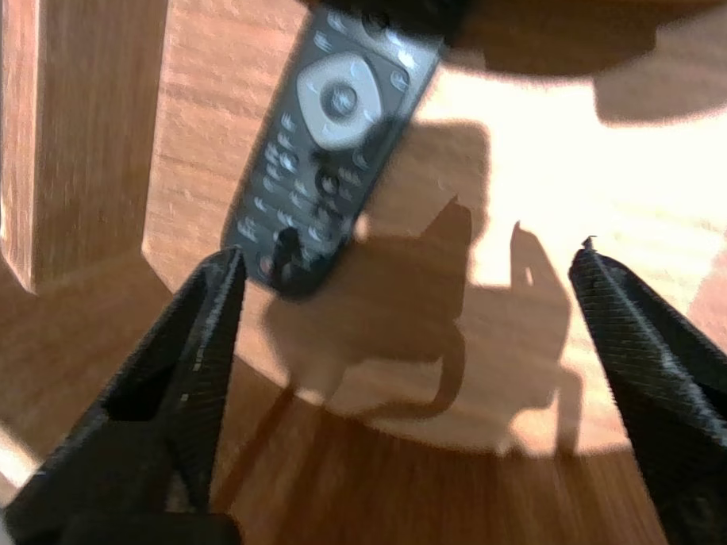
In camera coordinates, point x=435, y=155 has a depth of 207 mm.
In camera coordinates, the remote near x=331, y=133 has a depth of 200 mm.
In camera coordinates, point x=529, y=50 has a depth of 191 mm.
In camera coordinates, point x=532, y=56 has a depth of 192 mm.
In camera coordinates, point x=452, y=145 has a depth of 205 mm.
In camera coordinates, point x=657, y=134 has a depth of 188 mm.
